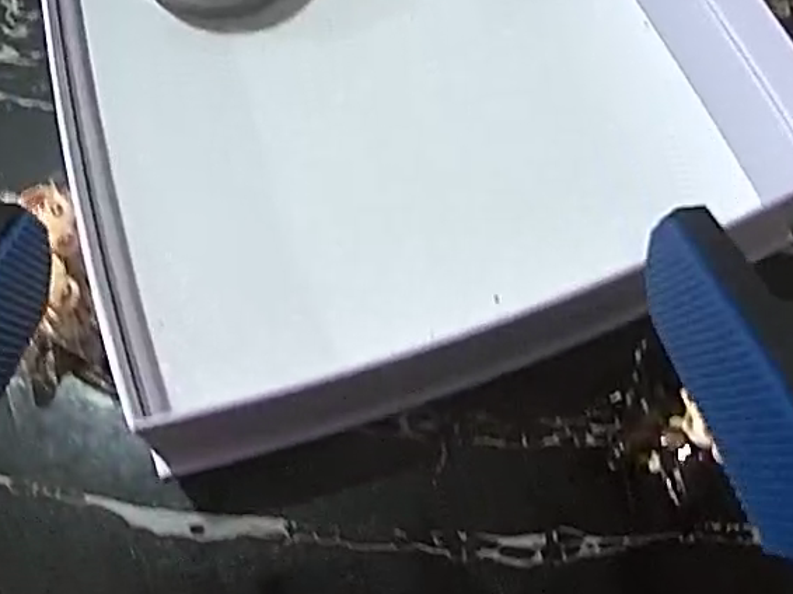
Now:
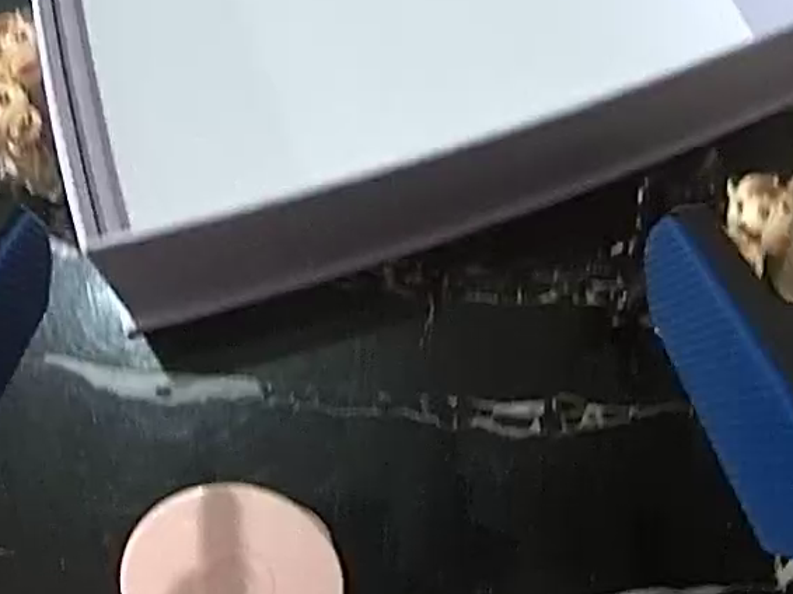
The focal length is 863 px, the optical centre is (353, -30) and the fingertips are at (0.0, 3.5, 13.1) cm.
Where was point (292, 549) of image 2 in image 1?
out of view
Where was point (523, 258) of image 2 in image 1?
[528, 406]
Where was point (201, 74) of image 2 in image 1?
[225, 233]
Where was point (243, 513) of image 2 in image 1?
out of view
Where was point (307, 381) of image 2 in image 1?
[328, 520]
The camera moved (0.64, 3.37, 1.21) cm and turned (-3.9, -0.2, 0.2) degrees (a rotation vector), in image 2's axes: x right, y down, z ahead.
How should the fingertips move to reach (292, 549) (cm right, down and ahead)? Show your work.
Match in image 1: out of view, so can't triangulate
Depth ≈ 15.9 cm
Right of the camera ≈ -1.4 cm
Down from the camera ≈ 12.8 cm
From the fingertips = (right, down, depth) - fingertips = (-1.4, 12.8, 15.9) - (0.0, 3.5, 13.1) = (-1.4, 9.3, 2.8) cm
Between the fingers? no
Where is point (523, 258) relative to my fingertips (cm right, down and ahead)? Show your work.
Match in image 1: (528, 406)
Lens distortion: too large to triangulate
Depth ≈ 22.7 cm
Right of the camera ≈ 4.7 cm
Down from the camera ≈ 8.0 cm
From the fingertips = (right, down, depth) - fingertips = (4.7, 8.0, 22.7) - (0.0, 3.5, 13.1) = (4.7, 4.5, 9.6) cm
Between the fingers? no
